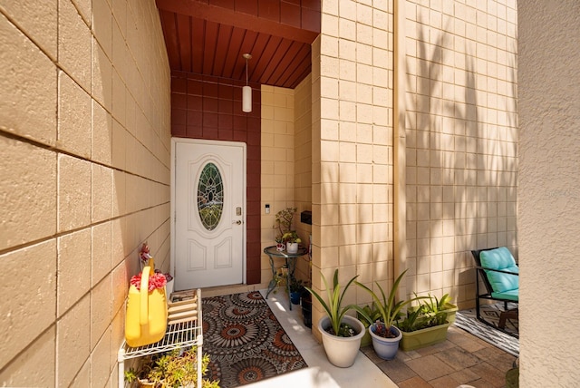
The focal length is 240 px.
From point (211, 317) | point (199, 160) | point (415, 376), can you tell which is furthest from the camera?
point (199, 160)

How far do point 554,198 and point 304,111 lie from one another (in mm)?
2833

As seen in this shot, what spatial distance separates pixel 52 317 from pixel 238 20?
215 centimetres

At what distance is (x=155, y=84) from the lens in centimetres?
180

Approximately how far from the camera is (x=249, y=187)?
10.6 feet

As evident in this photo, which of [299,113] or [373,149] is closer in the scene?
[373,149]

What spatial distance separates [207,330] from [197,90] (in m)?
2.71

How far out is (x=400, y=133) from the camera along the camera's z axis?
7.22ft

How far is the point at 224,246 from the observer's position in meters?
3.14

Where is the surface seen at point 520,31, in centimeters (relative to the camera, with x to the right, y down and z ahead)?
(63, -44, 66)

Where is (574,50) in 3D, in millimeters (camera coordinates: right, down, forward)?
(652, -330, 552)

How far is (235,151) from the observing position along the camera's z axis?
3.20m

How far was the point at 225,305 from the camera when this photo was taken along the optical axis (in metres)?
2.74

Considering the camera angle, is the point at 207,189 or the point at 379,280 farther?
the point at 207,189

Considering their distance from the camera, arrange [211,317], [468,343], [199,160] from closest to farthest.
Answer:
[468,343]
[211,317]
[199,160]

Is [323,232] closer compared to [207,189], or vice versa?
[323,232]

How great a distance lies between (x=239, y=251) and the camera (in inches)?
126

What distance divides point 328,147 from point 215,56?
169cm

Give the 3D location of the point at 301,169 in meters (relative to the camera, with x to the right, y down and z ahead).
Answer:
(0.15, -0.33, 3.21)

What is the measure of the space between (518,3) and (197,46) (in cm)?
256

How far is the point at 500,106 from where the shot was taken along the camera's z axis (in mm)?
2844

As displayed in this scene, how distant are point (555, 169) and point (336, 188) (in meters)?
1.52

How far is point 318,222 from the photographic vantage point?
208cm
